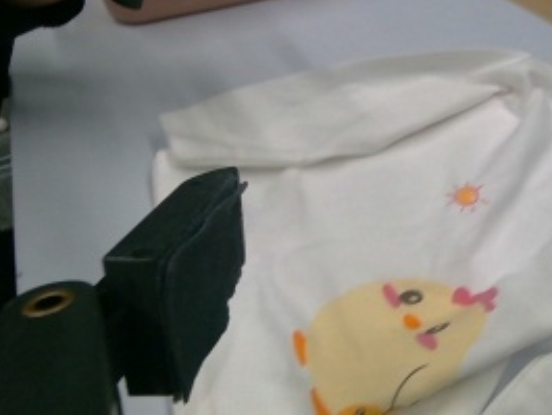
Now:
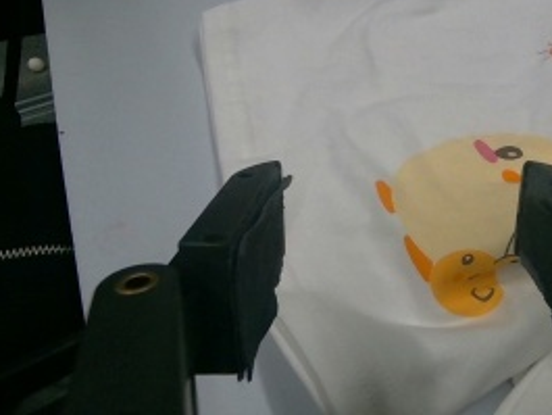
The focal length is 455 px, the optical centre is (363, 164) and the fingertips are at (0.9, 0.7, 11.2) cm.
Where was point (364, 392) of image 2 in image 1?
out of view
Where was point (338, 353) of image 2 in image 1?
out of view
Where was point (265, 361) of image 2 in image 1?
out of view
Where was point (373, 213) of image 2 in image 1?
[288, 366]
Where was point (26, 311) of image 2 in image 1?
out of view
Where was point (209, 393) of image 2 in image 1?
out of view
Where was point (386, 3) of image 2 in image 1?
[320, 144]
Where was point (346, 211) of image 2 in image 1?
[266, 363]
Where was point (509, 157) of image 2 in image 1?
[411, 302]
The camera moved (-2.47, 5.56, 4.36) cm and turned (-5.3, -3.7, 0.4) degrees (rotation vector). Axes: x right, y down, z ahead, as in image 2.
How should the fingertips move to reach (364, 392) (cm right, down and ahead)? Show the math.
Same point in image 1: out of view, so can't triangulate
Depth by eye: about 14.2 cm
Right of the camera = (x - centre x) * depth / focal length = (364 - 363) * 14.2 / 455 = 0.0 cm
Down from the camera = (y - centre y) * depth / focal length = (392 - 164) * 14.2 / 455 = 7.1 cm
From the fingertips = (right, down, depth) - fingertips = (0.0, 7.1, 14.2) - (0.9, 0.7, 11.2) = (-0.9, 6.4, 3.0) cm
Would closing now pinch that exact spot? no
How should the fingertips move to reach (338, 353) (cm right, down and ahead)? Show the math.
Same point in image 1: out of view, so can't triangulate
Depth by eye: about 15.0 cm
Right of the camera = (x - centre x) * depth / focal length = (338 - 363) * 15.0 / 455 = -0.8 cm
Down from the camera = (y - centre y) * depth / focal length = (353 - 164) * 15.0 / 455 = 6.2 cm
From the fingertips = (right, down, depth) - fingertips = (-0.8, 6.2, 15.0) - (0.9, 0.7, 11.2) = (-1.7, 5.5, 3.8) cm
Would closing now pinch that exact spot? no
